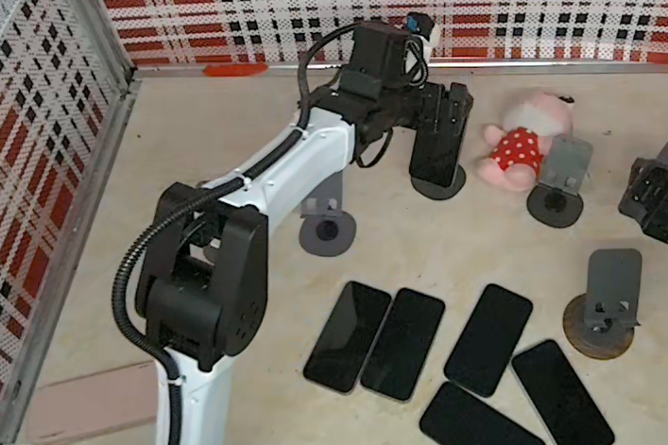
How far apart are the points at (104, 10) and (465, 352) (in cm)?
81.2
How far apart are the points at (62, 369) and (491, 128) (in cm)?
68.9
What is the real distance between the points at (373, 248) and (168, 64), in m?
0.559
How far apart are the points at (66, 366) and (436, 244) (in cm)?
51.5
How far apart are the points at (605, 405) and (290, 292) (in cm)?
44.3
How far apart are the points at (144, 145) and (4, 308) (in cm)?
31.1
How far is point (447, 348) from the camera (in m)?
0.909
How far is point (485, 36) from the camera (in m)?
1.267
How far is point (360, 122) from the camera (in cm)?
71.2
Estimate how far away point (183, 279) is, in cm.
56.9
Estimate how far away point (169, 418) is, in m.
0.587
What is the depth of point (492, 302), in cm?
94.5
